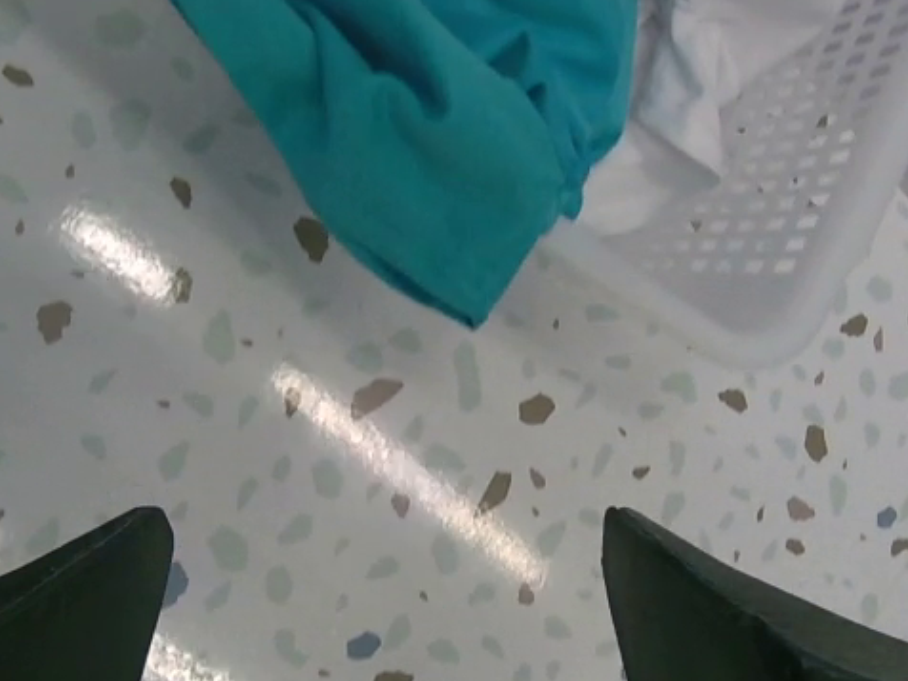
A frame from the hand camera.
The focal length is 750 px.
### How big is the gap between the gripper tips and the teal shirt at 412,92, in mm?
121 millimeters

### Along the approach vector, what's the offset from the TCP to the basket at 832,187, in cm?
17.0 centimeters

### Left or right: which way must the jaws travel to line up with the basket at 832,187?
right

